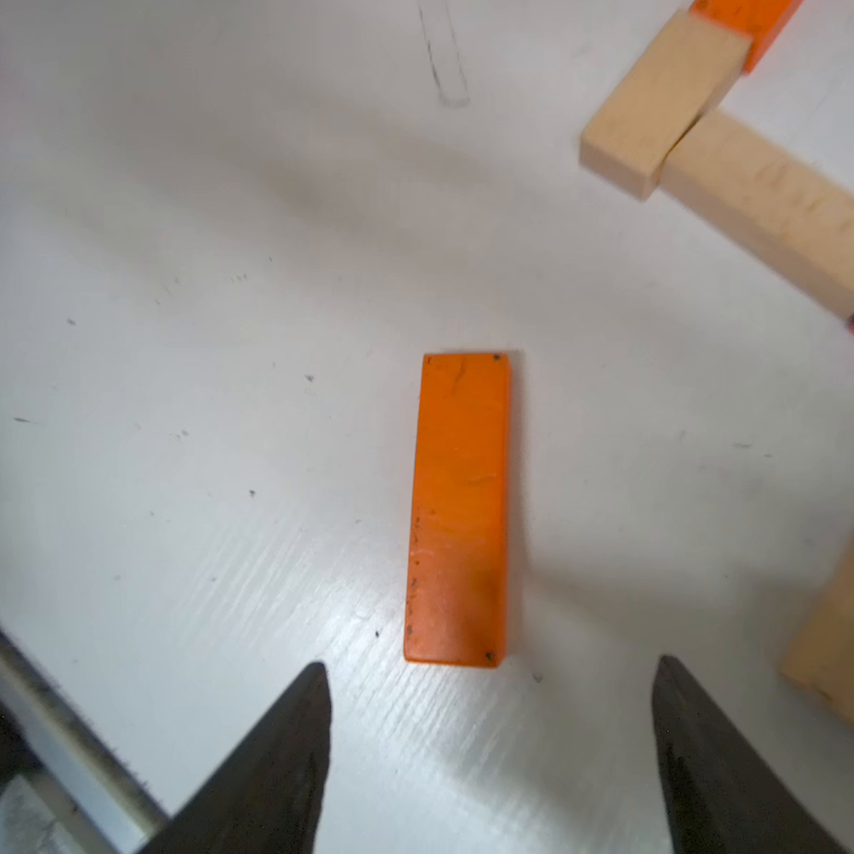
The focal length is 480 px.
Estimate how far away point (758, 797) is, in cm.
6.3
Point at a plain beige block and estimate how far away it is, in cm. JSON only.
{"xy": [783, 211], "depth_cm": 15.1}
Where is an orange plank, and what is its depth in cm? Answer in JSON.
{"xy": [456, 564], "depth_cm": 14.0}
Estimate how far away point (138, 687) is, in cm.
16.4
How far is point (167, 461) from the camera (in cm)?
18.1
